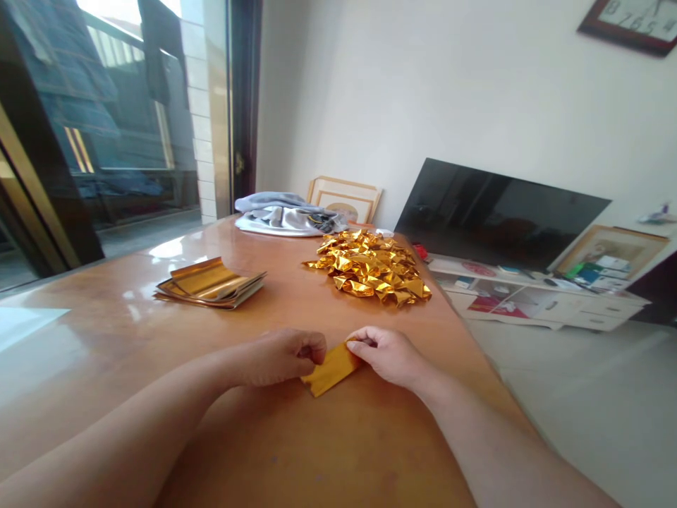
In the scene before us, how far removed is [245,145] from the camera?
1.268 m

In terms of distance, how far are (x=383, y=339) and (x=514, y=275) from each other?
175.4cm

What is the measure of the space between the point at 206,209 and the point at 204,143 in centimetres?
47.7

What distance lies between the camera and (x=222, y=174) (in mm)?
1328

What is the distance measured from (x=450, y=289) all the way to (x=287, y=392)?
4.876 feet

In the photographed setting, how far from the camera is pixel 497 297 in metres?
1.808

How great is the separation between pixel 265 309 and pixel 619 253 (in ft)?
9.555

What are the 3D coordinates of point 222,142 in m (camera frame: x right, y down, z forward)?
(-0.568, -0.735, 1.220)

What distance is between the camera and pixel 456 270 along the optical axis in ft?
4.708

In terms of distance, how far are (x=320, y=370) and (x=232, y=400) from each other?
0.107 m

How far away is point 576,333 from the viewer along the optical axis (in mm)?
1774

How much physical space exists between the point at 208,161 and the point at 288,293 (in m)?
1.292

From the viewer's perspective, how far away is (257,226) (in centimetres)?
88.2

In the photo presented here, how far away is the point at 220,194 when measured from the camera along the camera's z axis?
1.403 metres

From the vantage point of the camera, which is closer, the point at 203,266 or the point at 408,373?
the point at 408,373

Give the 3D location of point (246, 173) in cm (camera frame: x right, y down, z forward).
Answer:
(-50.5, -59.6, 134.7)

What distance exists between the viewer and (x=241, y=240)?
1.413 meters

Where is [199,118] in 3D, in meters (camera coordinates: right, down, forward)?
(-0.678, -0.890, 1.238)

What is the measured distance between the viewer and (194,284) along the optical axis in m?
0.453
